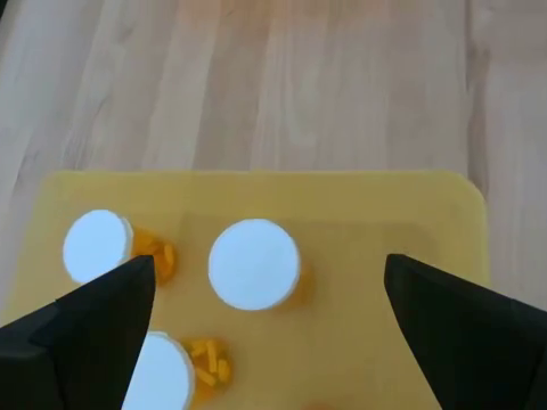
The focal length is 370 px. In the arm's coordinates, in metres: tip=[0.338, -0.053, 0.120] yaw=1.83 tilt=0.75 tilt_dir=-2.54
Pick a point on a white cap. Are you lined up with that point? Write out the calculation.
White cap: at (254, 262)
Spot straight below the gripper: (319, 308)
Gap right in the image ≈ -0.023 m
Gap up in the image ≈ 0.016 m
Image right, in the arm's axes = (cos(yaw), sin(yaw)) = (cos(1.83), sin(1.83)) = (-0.256, 0.967)
Image up, in the arm's axes = (-sin(yaw), cos(yaw)) = (-0.967, -0.256)
Move = gap right * image right + gap up * image up = -0.023 * (-0.256, 0.967) + 0.016 * (-0.967, -0.256) = (-0.010, -0.026) m
New position = tip + move = (0.338, -0.053) + (-0.010, -0.026) = (0.328, -0.079) m
Length of the move = sqrt((-0.010)^2 + (-0.026)^2) = 0.028 m
Lined up (within 0.02 m)? 0.028 >= 0.02, so no
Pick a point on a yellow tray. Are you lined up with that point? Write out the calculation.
Yellow tray: at (320, 352)
Spot straight below the gripper: (319, 308)
Gap right in the image ≈ -0.001 m
Gap up in the image ≈ -0.024 m
Image right, in the arm's axes = (cos(yaw), sin(yaw)) = (cos(1.83), sin(1.83)) = (-0.256, 0.967)
Image up, in the arm's axes = (-sin(yaw), cos(yaw)) = (-0.967, -0.256)
Move = gap right * image right + gap up * image up = -0.001 * (-0.256, 0.967) + (-0.024) * (-0.967, -0.256) = (0.023, 0.005) m
New position = tip + move = (0.338, -0.053) + (0.023, 0.005) = (0.361, -0.048) m
Length of the move = sqrt(0.023^2 + 0.005^2) = 0.024 m
Lined up (within 0.02 m)? 0.024 >= 0.02, so no
